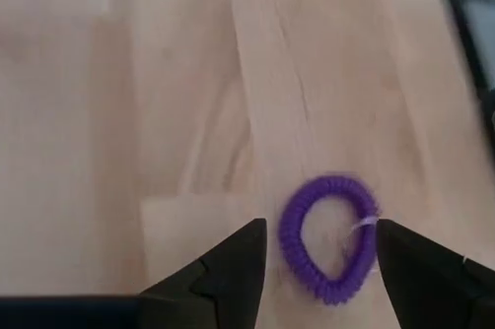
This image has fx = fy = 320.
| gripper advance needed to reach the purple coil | 1.1 cm |
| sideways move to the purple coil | 0.6 cm right |
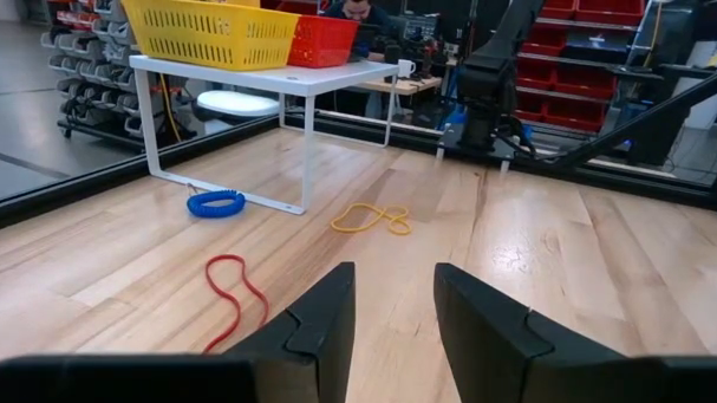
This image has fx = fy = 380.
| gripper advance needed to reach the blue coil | 26.7 cm |
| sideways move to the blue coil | 16.6 cm left |
